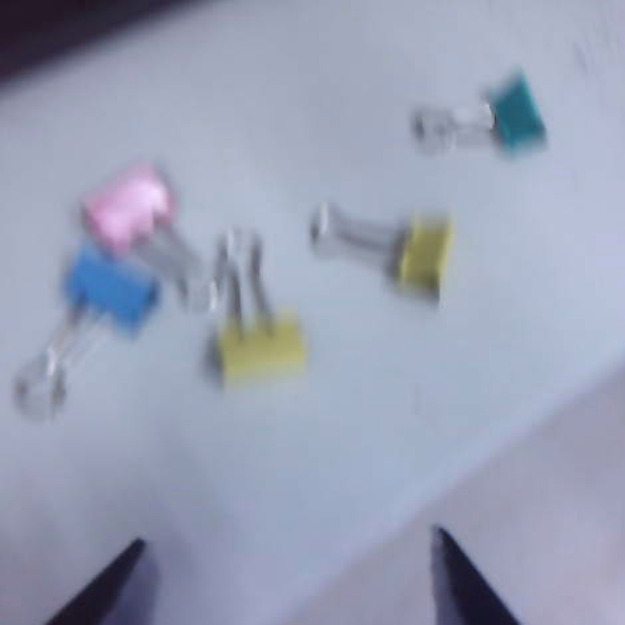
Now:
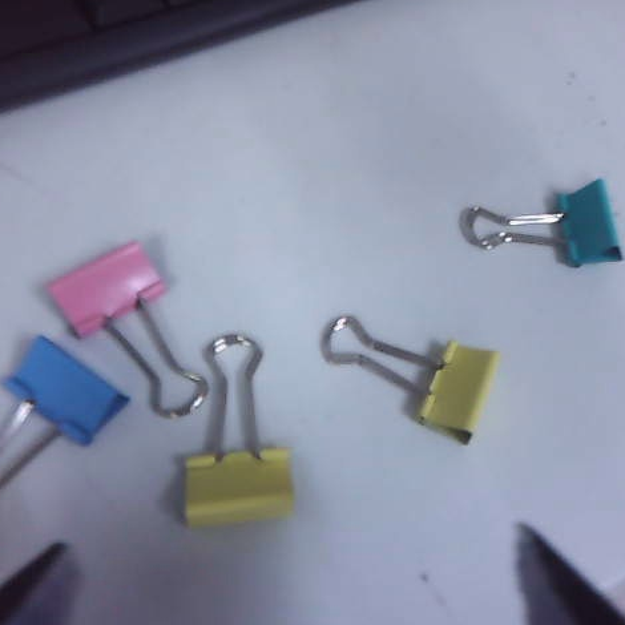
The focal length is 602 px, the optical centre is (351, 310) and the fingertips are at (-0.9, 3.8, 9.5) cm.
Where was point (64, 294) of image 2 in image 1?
[95, 211]
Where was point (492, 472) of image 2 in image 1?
[460, 315]
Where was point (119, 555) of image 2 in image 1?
[174, 411]
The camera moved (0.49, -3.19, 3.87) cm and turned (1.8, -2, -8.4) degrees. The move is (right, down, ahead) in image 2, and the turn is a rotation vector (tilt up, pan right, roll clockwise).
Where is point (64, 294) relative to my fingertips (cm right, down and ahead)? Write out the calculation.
Match in image 1: (95, 211)
Lens distortion: small
Corrected for the turn = (95, 211) rotated by (-1.8, 2, 8.4) degrees = (136, 197)
Disparity in y = 197 - 294 = -97 px
Pixels from centre = 197 - 310 = -113 px
Depth = (focal length * move down - pixels from centre * move ahead) / disparity = (602 * (-3.19) - (-113) * 3.87) / (-97) = (-1920.38 - (-437.31)) / (-97) = -1483.07 / (-97) = 15.3 cm
Right of the camera = (x - centre x) * depth / focal length = (64 - 351) * 15.3 / 602 = -7.3 cm
Down from the camera = (y - centre y) * depth / focal length = (294 - 310) * 15.3 / 602 = -0.4 cm
Offset = (right, down, depth) - fingertips = (-7.3, -0.4, 15.3) - (-0.9, 3.8, 9.5) = (-6.4, -4.2, 5.8) cm
Between the fingers? no
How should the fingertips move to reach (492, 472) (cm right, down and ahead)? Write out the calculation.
Match in image 1: (460, 315)
Lens distortion: small
Corrected for the turn = (460, 315) rotated by (-1.8, 2, 8.4) degrees = (479, 352)
Disparity in y = 352 - 472 = -120 px
Pixels from centre = 352 - 310 = 42 px
Depth = (focal length * move down - pixels from centre * move ahead) / disparity = (602 * (-3.19) - 42 * 3.87) / (-120) = (-1920.38 - 162.54) / (-120) = -2082.92 / (-120) = 17.4 cm
Right of the camera = (x - centre x) * depth / focal length = (492 - 351) * 17.4 / 602 = 4.1 cm
Down from the camera = (y - centre y) * depth / focal length = (472 - 310) * 17.4 / 602 = 4.7 cm
Offset = (right, down, depth) - fingertips = (4.1, 4.7, 17.4) - (-0.9, 3.8, 9.5) = (5.0, 0.9, 7.9) cm
Between the fingers? no
